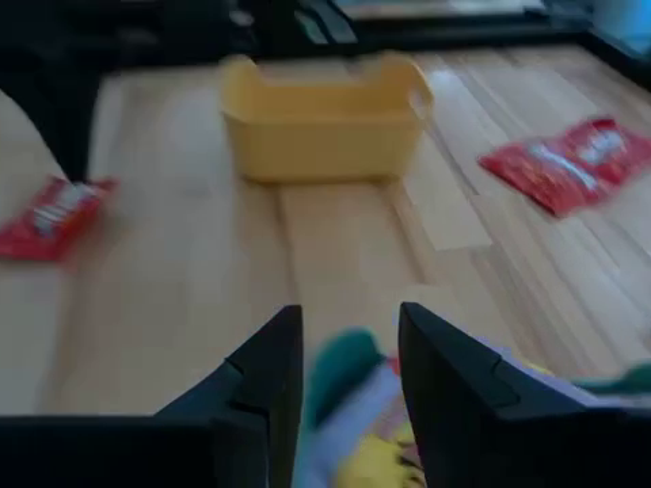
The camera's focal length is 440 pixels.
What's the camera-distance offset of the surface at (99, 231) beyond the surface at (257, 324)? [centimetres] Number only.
4.6
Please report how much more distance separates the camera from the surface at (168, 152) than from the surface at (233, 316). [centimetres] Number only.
11.1
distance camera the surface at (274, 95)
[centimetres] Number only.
37.3
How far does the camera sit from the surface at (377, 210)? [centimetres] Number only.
31.8
